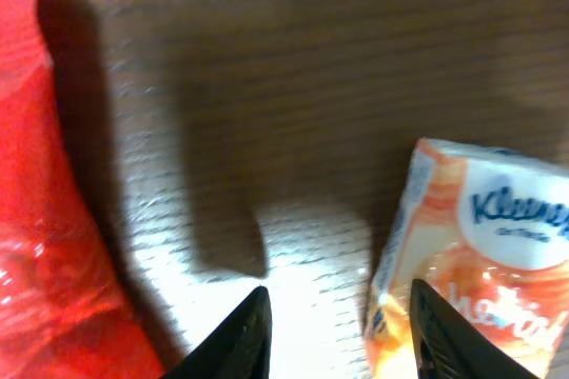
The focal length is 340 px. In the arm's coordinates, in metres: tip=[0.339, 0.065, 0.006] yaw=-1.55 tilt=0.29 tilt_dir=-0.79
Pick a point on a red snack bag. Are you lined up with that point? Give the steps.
Red snack bag: at (73, 336)
Going straight down, the gripper lands at: (321, 283)
Offset right in the image: about -0.062 m
Offset up in the image: about 0.004 m
Image right, in the arm's axes = (cos(yaw), sin(yaw)) = (cos(-1.55), sin(-1.55)) = (0.021, -1.000)
Image up, in the arm's axes = (-sin(yaw), cos(yaw)) = (1.000, 0.021)
Move = offset right * image right + offset up * image up = -0.062 * (0.021, -1.000) + 0.004 * (1.000, 0.021) = (0.003, 0.062) m
New position = tip + move = (0.339, 0.065) + (0.003, 0.062) = (0.342, 0.127) m
Distance to move = sqrt(0.003^2 + 0.062^2) = 0.062 m
Lined up (within 0.02 m)? 0.062 >= 0.02, so no
